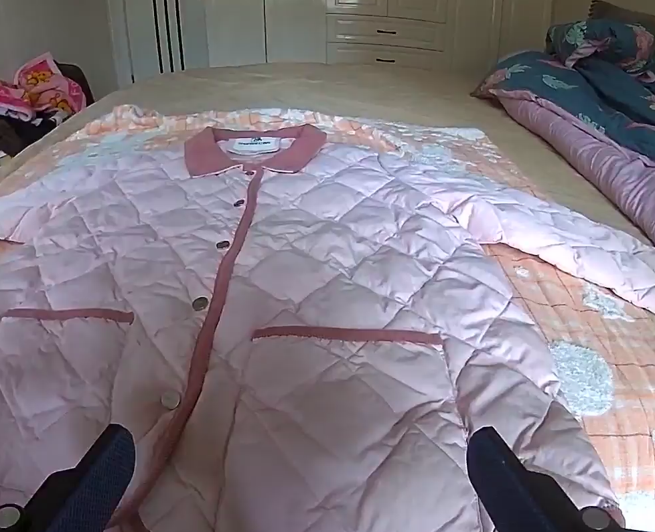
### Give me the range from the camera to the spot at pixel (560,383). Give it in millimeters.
Close to 288mm.

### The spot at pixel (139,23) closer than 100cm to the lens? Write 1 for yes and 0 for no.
0

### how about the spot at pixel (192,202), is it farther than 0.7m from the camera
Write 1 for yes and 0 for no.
0

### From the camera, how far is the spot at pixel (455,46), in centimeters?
Roughly 246cm.

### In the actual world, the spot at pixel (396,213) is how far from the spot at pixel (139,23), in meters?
It's about 3.45m.

